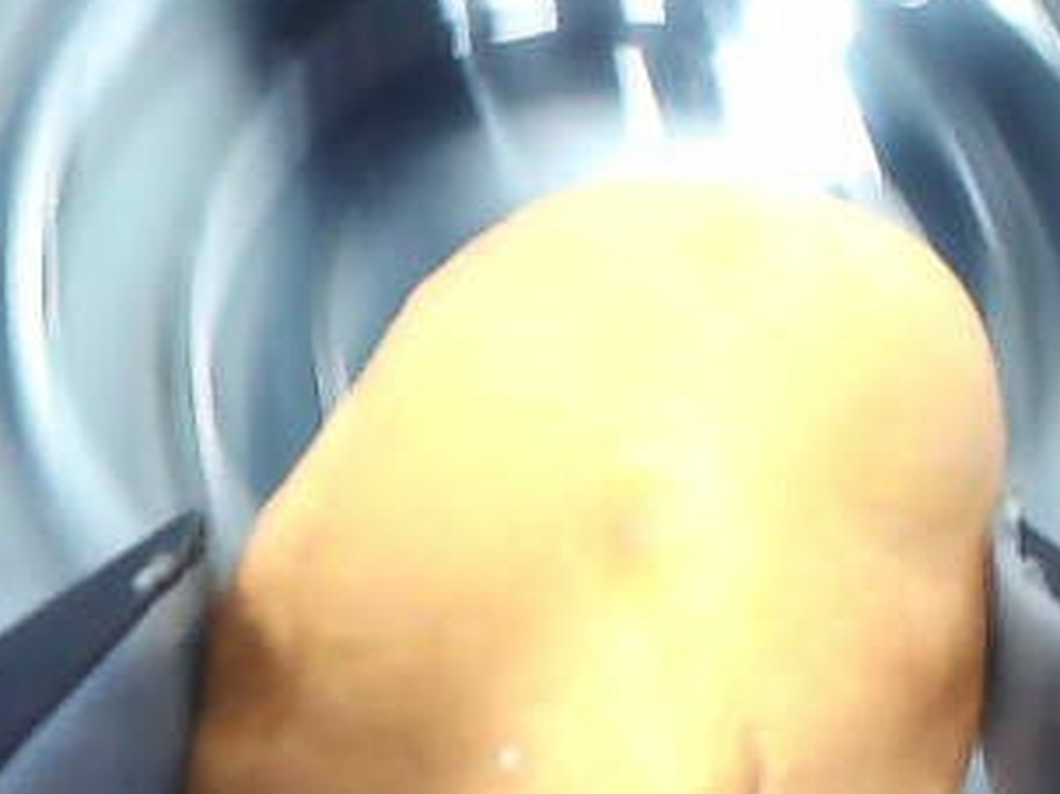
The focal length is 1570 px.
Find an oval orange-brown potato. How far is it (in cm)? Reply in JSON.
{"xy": [599, 641], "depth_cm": 9.8}
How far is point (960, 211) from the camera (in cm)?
35.5
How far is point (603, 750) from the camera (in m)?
0.094
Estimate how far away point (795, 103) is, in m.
0.378
